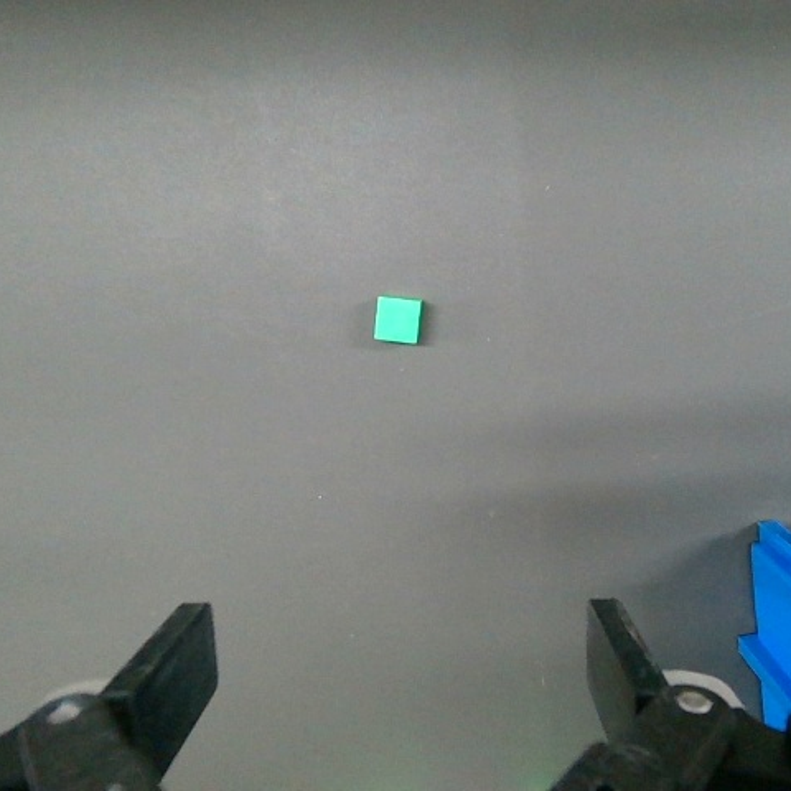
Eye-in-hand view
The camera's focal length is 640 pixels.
- claw alignment to the green cube: 2.6 centimeters to the left and 10.3 centimeters up
- viewer distance to the green cube: 52.4 centimeters
